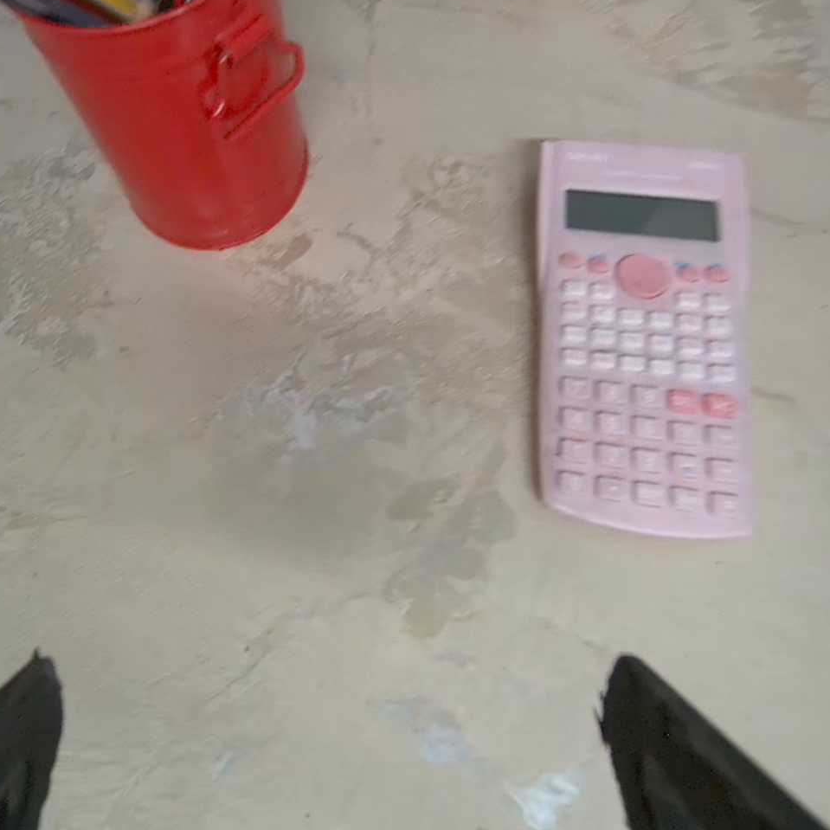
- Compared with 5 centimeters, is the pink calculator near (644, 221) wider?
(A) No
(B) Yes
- B
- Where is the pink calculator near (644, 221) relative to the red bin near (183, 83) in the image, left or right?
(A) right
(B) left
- A
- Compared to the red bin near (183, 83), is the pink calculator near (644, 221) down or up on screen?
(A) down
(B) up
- A
